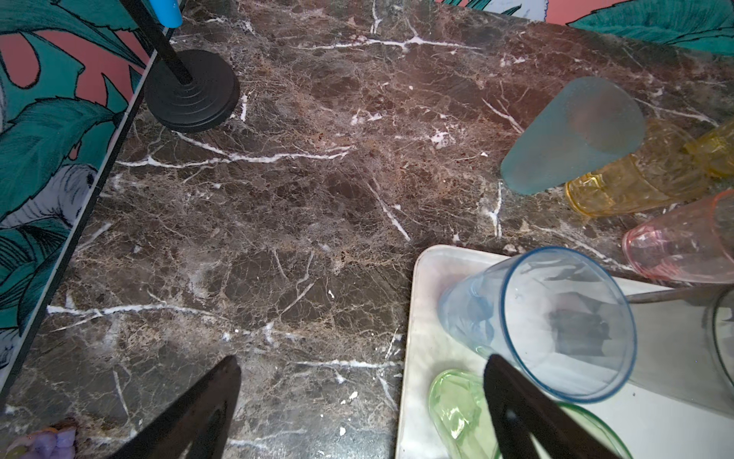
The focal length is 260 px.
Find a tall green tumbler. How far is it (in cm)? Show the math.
Location: (587, 129)
Opposite edges: (551, 101), (585, 173)
Apparent span = sqrt((585 - 551)^2 + (173 - 101)^2) = 80 px
Real span ≈ 7.3 cm
Distance from the camera = focal length * real span / apparent span = 260 * 7.3 / 80 = 23.7 cm
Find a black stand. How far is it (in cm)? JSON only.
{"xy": [192, 85], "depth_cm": 32.3}
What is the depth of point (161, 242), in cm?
28.9
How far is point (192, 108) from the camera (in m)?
0.319
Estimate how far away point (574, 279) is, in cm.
17.6
